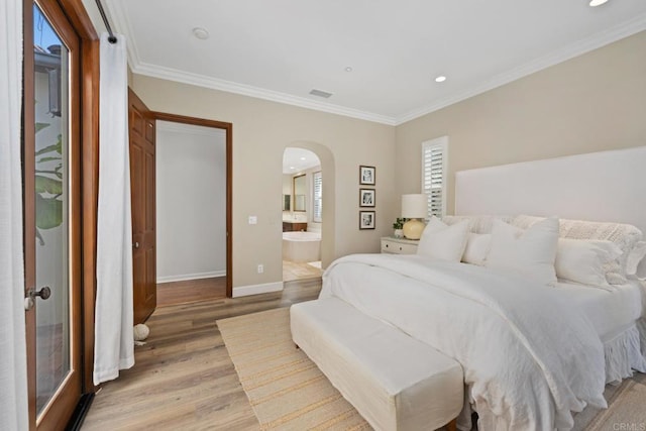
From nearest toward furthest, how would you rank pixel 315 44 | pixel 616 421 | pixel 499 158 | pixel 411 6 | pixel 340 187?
pixel 616 421 → pixel 411 6 → pixel 315 44 → pixel 499 158 → pixel 340 187

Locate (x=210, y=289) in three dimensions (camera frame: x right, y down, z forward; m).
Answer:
(-1.75, 1.15, 4.20)

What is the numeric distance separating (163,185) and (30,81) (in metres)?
3.70

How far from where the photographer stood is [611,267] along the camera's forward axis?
6.79 feet

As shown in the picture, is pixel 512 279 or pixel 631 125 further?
pixel 631 125

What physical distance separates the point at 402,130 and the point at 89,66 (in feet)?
14.1

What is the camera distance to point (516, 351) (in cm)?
131

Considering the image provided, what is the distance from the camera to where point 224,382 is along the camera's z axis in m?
1.96

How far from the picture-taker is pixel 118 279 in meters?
1.86

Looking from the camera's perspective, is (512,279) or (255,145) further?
(255,145)

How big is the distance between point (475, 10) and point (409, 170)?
104 inches

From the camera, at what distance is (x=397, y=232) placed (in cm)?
440

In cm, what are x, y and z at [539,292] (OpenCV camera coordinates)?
(125, 44, 155)

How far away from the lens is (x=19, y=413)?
812 mm

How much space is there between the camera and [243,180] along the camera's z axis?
3.76 metres

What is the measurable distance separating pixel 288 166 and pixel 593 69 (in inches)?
284

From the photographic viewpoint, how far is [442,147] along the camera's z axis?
13.3 ft

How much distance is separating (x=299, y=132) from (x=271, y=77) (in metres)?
0.92

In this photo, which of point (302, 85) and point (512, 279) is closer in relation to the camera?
point (512, 279)

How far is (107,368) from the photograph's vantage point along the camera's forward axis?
1800 mm

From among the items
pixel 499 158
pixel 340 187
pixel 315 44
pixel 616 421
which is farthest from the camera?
pixel 340 187

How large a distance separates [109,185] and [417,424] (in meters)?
2.33

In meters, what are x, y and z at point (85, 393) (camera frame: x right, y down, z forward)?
(-1.58, 1.18, 1.79)
